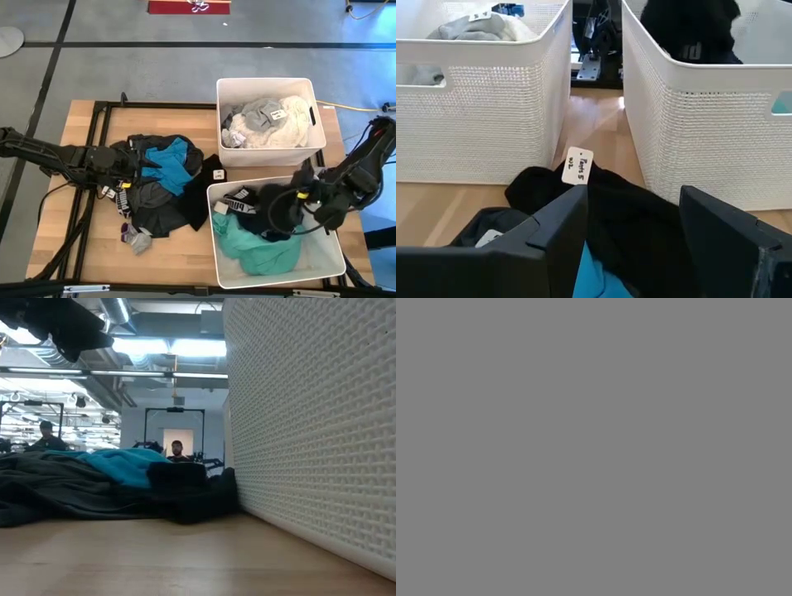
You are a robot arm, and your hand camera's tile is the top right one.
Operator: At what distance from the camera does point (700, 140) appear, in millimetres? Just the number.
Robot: 274
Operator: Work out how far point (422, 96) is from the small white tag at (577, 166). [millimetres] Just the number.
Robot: 199
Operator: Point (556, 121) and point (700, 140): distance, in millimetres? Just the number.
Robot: 253
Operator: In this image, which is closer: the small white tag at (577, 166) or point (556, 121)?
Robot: small white tag at (577, 166)
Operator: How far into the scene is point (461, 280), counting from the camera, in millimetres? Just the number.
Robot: 36
